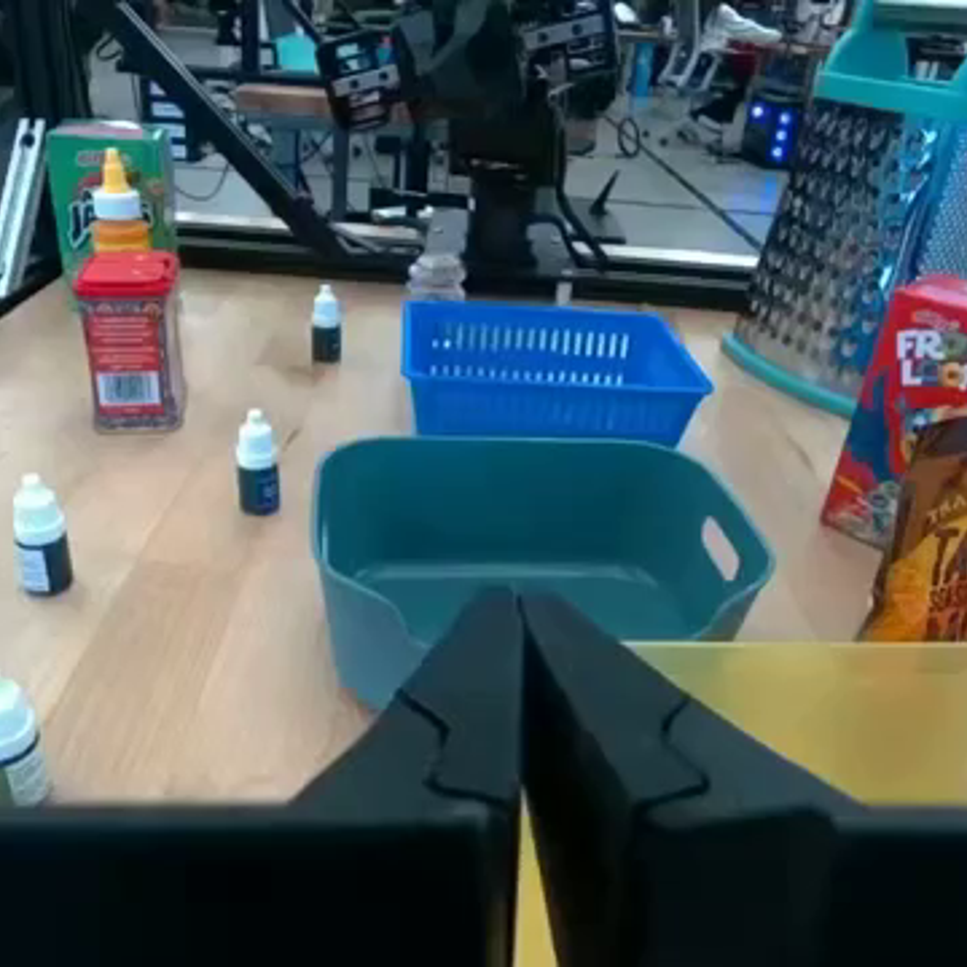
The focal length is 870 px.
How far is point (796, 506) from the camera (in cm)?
44.9
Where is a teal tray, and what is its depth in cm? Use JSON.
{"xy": [452, 514], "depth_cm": 36.1}
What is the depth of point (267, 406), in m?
0.506
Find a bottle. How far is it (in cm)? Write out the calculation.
Position in the image: (41, 525)
Edge pixels: (33, 473), (49, 595)
Size in pixels = √((49 - 33)² + (595 - 473)²) = 123 px
Physical size ≈ 4.8 cm
Distance = focal length · physical size / size in pixels = 870 · 4.8 / 123 = 34.0 cm
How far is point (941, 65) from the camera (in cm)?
55.0
